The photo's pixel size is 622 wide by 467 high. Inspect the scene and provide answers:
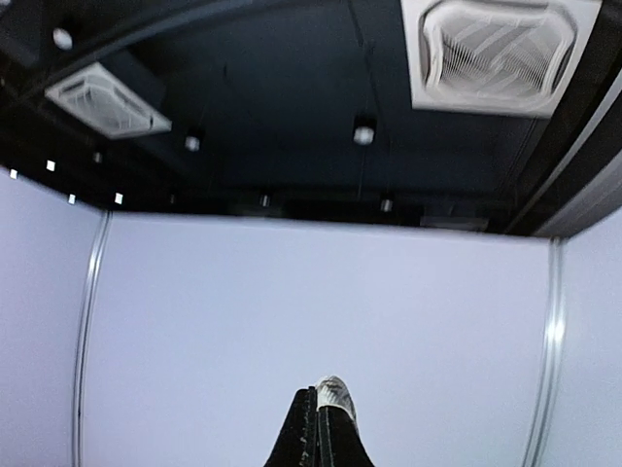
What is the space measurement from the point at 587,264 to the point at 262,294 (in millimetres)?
632

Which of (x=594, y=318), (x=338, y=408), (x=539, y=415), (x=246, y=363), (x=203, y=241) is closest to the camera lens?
(x=338, y=408)

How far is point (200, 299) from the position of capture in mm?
727

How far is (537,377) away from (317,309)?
453mm

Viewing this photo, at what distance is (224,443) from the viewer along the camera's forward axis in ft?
2.050

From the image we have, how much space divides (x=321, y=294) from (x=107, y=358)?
0.669 metres

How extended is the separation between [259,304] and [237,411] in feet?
0.808

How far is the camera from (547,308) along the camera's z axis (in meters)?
0.502

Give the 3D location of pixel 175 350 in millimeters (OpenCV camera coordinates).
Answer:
(-331, 285, 717)

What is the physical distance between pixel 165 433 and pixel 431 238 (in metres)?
0.776

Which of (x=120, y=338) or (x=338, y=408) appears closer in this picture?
(x=338, y=408)

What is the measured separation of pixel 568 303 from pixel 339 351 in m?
0.452

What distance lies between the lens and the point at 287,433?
0.067m

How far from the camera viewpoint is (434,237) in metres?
0.601

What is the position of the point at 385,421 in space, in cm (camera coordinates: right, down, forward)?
(13.6, 35.6, 54.4)

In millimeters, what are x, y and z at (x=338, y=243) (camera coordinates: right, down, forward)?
(51, 23, 660)

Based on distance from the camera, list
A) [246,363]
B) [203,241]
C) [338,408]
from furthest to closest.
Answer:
[203,241], [246,363], [338,408]

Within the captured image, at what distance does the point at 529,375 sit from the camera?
1.569 feet

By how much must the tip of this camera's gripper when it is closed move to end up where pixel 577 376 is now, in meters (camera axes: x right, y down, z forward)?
(0.429, 0.181, 0.289)

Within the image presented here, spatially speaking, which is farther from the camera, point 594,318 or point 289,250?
point 289,250

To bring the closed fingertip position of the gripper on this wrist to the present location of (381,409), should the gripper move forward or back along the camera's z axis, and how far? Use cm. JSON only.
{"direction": "forward", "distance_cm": 45.9}

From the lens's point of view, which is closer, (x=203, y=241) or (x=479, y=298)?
(x=479, y=298)

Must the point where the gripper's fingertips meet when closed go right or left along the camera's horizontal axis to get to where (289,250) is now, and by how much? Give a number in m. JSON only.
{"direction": "left", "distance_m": 0.051}

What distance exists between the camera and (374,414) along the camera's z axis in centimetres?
55.3

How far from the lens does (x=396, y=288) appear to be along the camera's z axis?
0.603 meters

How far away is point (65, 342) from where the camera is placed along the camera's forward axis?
771 mm

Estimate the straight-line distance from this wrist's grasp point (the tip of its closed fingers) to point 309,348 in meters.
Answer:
0.560
